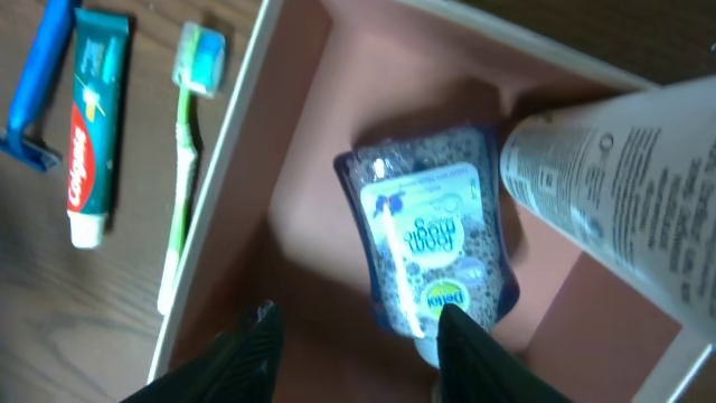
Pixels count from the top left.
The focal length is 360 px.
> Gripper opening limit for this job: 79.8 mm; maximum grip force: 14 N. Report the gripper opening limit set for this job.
The gripper opening limit is 79.8 mm.
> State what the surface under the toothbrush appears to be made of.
It appears to be made of wood.
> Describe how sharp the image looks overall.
Slightly blurry and soft
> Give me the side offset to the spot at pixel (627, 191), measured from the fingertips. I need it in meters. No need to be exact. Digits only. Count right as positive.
0.07
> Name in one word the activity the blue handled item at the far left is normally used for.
Shaving
